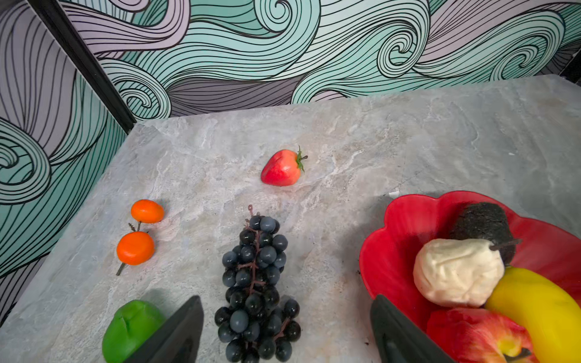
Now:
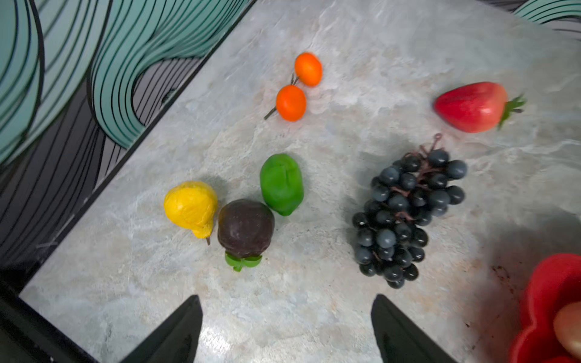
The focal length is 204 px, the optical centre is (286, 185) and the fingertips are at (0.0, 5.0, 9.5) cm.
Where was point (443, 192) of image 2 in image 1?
[267, 247]
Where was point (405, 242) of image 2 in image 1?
[266, 308]
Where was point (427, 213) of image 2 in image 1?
[272, 269]
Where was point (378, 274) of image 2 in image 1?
[258, 360]
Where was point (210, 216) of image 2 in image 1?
out of view
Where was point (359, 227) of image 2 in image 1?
[219, 325]
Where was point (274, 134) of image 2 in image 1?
[131, 283]
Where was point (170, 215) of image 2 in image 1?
out of view
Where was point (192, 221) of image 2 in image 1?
out of view
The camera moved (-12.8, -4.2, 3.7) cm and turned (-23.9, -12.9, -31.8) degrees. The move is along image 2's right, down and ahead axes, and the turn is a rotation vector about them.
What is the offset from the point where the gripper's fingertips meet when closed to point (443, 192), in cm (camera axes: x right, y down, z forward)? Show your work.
In image 1: (267, 247)
Lens distortion: small
With the camera's turn undone = (267, 247) rotated by (23.9, 12.9, 31.8) degrees = (305, 158)
Shift in x = 305 - 443 = -138 px
Pixels from centre = 305 - 286 = 19 px
Depth = (focal length × move right - pixels from centre × move ahead) / shift = (204 × (-12.8) - 19 × 3.7) / (-138) = (-2611.2 - 70.3) / (-138) = -2681.5 / (-138) = 19.4 cm
Right of the camera = (x - centre x) × depth / focal length = (443 - 286) × 19.4 / 204 = 14.9 cm
Down from the camera = (y - centre y) × depth / focal length = (192 - 185) × 19.4 / 204 = 0.7 cm
From the fingertips = (right, down, depth) - fingertips = (14.9, 0.7, 19.4) - (0.0, 5.0, 9.5) = (14.9, -4.3, 9.9) cm
Is that point where the fingertips would close? no
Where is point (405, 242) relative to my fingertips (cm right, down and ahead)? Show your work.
In image 1: (266, 308)
Lens distortion: small
With the camera's turn undone = (266, 308) rotated by (23.9, 12.9, 31.8) degrees = (278, 200)
Shift in x = 278 - 405 = -127 px
Pixels from centre = 278 - 286 = -8 px
Depth = (focal length × move right - pixels from centre × move ahead) / shift = (204 × (-12.8) - (-8) × 3.7) / (-127) = (-2611.2 - (-29.6)) / (-127) = -2581.6 / (-127) = 20.3 cm
Right of the camera ≈ 11.8 cm
Down from the camera ≈ 5.3 cm
From the fingertips = (right, down, depth) - fingertips = (11.8, 5.3, 20.3) - (0.0, 5.0, 9.5) = (11.8, 0.3, 10.8) cm
Is that point where the fingertips would close? no
